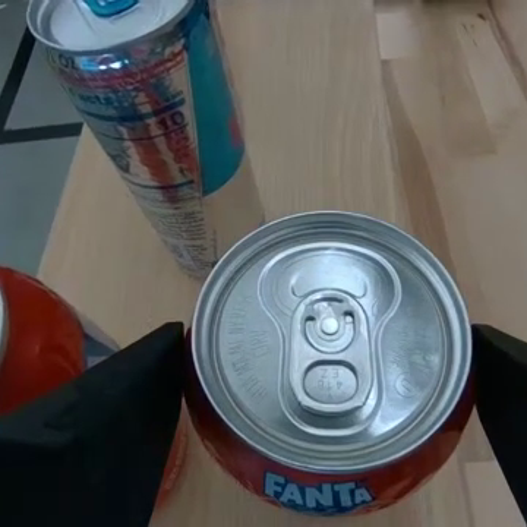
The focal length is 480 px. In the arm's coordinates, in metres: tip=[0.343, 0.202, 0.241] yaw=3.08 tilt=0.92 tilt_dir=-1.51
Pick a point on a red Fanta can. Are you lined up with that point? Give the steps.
Red Fanta can: at (328, 365)
Going straight down, the gripper lands at: (339, 350)
Error right in the picture ≈ -0.001 m
Error up in the picture ≈ -0.010 m
Picture right, in the arm's axes = (cos(yaw), sin(yaw)) = (cos(3.08), sin(3.08)) = (-0.998, 0.062)
Picture up, in the arm's axes = (-sin(yaw), cos(yaw)) = (-0.062, -0.998)
Move = error right × picture right + error up × picture up = -0.001 × (-0.998, 0.062) + (-0.010) × (-0.062, -0.998) = (0.002, 0.010) m
Target = tip + move = (0.343, 0.202) + (0.002, 0.010) = (0.345, 0.212) m
Length of the move = √(0.002² + 0.010²) = 0.010 m
Lined up (within 0.02 m)? 0.010 < 0.02, so yes
